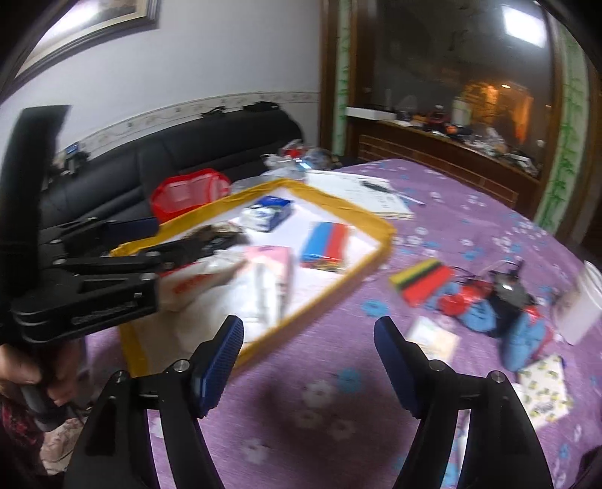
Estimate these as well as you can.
From where the camera is, is point [227, 105] the more distant one compared to point [298, 214]? Return JSON.
Answer: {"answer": true}
I wonder if point [484, 261] is further away from the camera than point [453, 290]. Return JSON.
Answer: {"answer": true}
Is the distance from the camera to point [190, 153] greater than the distance to point [189, 307]? Return JSON.
Answer: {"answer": true}
